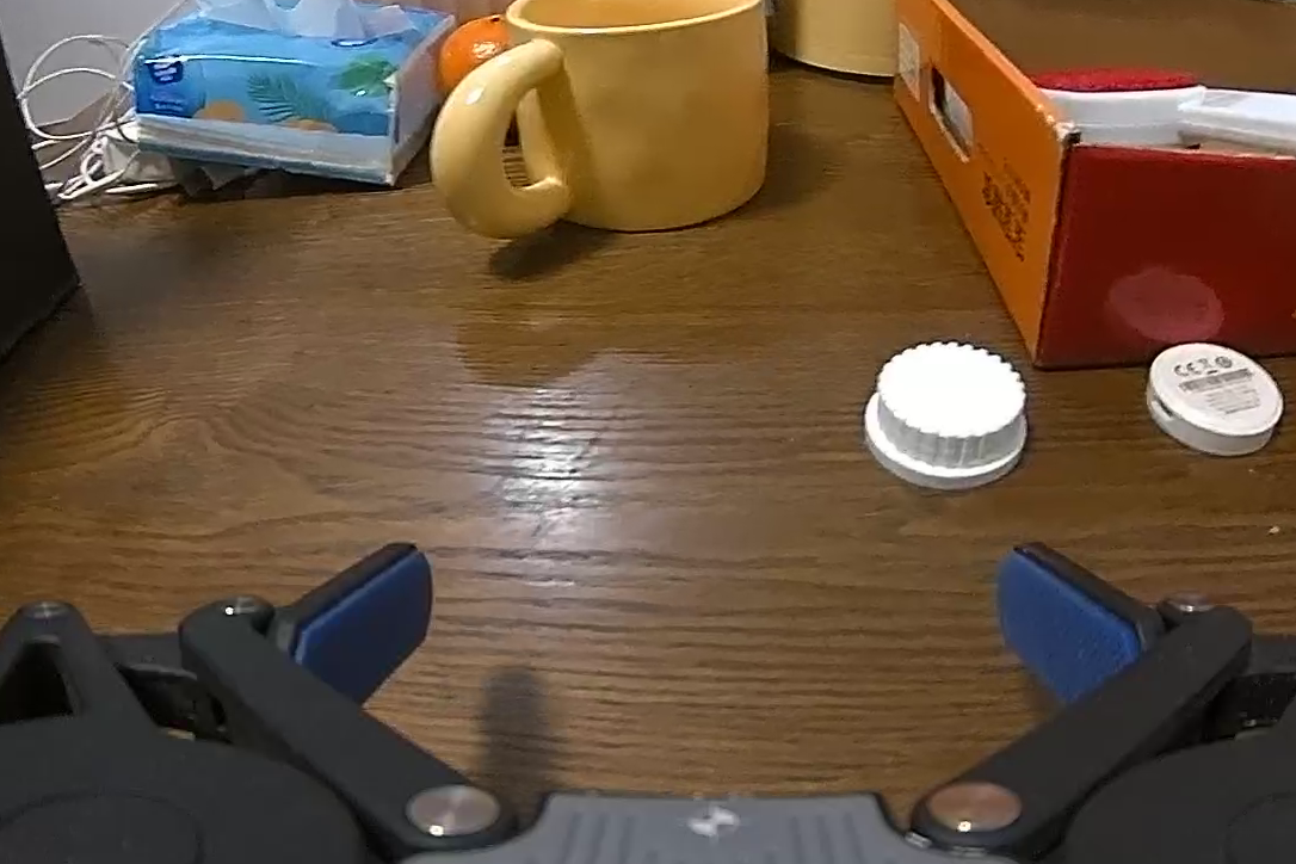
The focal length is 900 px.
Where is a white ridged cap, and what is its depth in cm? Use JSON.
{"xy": [950, 405], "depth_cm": 21.4}
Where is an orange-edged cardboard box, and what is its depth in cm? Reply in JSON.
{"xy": [1116, 254], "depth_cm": 22.4}
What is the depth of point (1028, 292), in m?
0.247
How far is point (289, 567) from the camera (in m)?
0.195
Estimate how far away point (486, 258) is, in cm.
31.4
